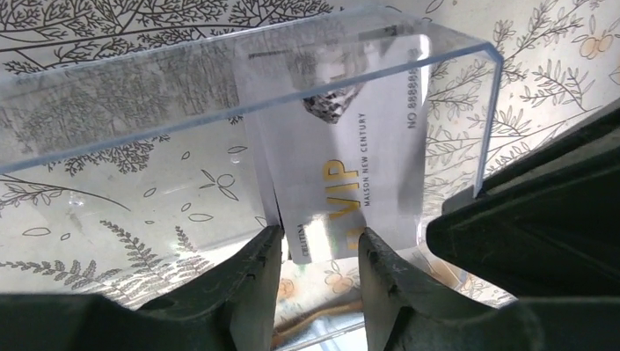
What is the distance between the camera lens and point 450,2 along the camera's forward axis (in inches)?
5.72

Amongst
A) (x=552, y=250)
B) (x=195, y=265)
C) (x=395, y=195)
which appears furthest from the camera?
(x=195, y=265)

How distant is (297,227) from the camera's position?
0.477ft

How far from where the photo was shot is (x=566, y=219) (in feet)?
0.297

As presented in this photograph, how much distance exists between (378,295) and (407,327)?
0.030 m

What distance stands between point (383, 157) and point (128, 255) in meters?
0.116

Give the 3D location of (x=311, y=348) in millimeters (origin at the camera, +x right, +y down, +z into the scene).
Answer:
(1, 106, 228)

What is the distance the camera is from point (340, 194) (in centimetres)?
13.8

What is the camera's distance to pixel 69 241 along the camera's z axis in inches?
5.99

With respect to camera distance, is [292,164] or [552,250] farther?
[292,164]

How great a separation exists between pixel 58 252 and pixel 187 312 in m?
0.119

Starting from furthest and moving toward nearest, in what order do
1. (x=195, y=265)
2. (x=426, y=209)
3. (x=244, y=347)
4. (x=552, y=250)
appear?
(x=426, y=209)
(x=195, y=265)
(x=552, y=250)
(x=244, y=347)

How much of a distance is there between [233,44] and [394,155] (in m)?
0.066

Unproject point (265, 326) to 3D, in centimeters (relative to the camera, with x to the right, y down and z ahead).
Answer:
(-1.2, 4.1, 10.2)

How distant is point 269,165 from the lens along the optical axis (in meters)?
0.132

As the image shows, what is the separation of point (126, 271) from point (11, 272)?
0.041 meters

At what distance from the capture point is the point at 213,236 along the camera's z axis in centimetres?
17.1

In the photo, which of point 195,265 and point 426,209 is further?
point 426,209

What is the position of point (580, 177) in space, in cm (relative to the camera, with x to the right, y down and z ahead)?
(6.0, 0.0, 8.1)

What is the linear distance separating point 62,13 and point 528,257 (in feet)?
0.496

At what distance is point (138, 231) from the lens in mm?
159

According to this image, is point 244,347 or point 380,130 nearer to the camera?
point 244,347

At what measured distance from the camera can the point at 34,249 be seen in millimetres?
150
